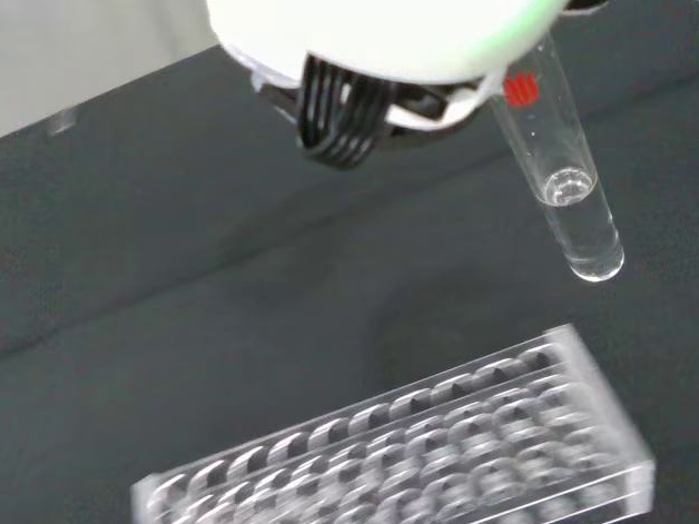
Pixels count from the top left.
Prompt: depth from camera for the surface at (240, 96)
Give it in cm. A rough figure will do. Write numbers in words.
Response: Sixty-nine centimetres.

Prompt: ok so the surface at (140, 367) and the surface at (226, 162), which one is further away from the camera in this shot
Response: The surface at (226, 162).

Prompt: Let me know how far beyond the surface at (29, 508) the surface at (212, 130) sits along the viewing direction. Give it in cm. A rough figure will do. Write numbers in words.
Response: Twenty centimetres.

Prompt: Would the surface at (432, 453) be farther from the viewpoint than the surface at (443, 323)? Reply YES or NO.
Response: NO.

